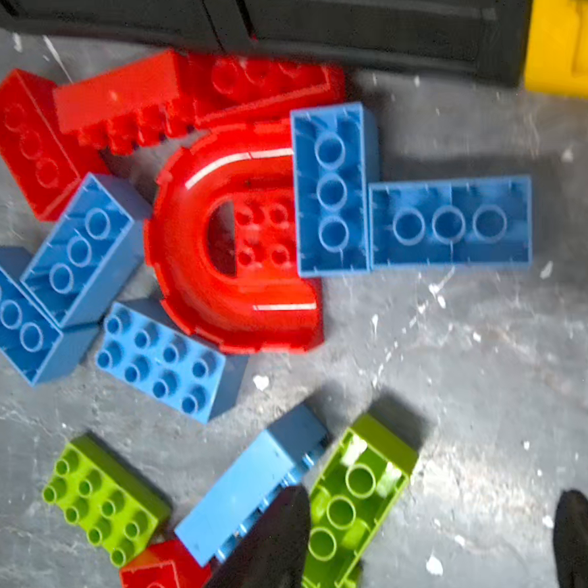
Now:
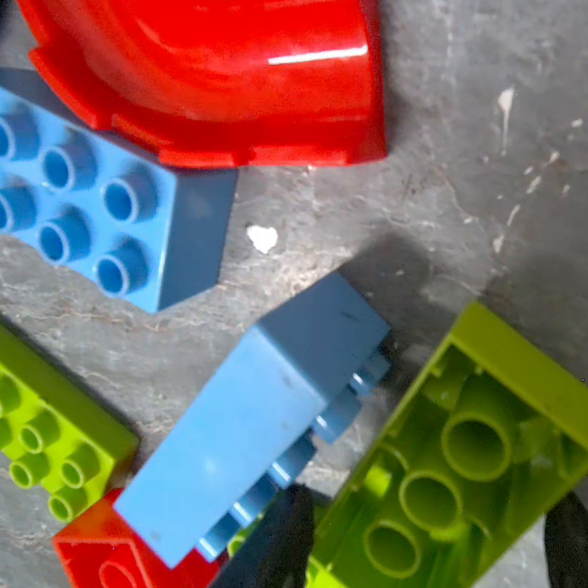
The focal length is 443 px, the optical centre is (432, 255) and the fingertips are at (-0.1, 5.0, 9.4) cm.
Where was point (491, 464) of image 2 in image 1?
[367, 489]
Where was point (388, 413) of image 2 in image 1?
[321, 469]
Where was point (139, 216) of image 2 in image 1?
[208, 375]
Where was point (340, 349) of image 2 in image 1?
[301, 440]
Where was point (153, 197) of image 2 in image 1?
[214, 366]
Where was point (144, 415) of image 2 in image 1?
[177, 492]
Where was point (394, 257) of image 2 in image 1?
[327, 391]
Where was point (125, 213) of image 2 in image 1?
[201, 374]
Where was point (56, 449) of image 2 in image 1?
[120, 516]
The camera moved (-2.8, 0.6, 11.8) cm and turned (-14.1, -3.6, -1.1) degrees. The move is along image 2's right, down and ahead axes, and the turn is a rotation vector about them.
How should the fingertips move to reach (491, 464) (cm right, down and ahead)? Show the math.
Same point in image 1: (367, 489)
Lens distortion: small, but non-square pixels can throw off triangulation
Depth by eye ≈ 8.4 cm
Right of the camera ≈ 1.1 cm
Down from the camera ≈ 3.7 cm
Offset = (right, down, depth) − fingertips = (1.1, 3.7, 8.4) − (-0.1, 5.0, 9.4) = (1.2, -1.3, -1.0) cm
Would the fingertips close on that exact spot? maybe
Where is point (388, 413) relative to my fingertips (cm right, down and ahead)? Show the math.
Same point in image 1: (321, 469)
Lens distortion: small, but non-square pixels can throw off triangulation
Depth by eye ≈ 11.2 cm
Right of the camera ≈ -1.1 cm
Down from the camera ≈ 3.7 cm
Offset = (right, down, depth) − fingertips = (-1.1, 3.7, 11.2) − (-0.1, 5.0, 9.4) = (-1.0, -1.3, 1.8) cm
Would the fingertips close on that exact spot? no
